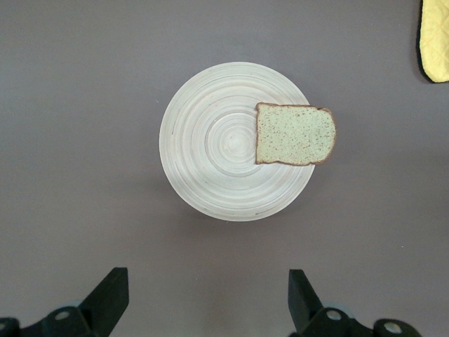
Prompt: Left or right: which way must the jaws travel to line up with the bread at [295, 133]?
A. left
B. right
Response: B. right

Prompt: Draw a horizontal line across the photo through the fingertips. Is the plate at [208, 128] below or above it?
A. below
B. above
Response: B. above

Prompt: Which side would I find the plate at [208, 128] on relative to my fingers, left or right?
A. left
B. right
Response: A. left

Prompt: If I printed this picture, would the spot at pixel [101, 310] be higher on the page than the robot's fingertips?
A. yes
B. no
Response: B. no

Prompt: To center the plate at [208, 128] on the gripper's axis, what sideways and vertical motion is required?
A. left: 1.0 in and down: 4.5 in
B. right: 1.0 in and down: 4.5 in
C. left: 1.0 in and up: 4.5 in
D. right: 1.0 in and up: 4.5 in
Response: C. left: 1.0 in and up: 4.5 in

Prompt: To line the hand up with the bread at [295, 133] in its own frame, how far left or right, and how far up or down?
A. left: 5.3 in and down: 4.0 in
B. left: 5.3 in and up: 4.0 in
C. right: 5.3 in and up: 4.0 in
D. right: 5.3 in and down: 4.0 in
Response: C. right: 5.3 in and up: 4.0 in

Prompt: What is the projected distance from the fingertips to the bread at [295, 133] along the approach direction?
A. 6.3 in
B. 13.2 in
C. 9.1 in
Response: B. 13.2 in

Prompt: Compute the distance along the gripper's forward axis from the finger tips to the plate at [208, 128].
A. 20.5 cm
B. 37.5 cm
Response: B. 37.5 cm

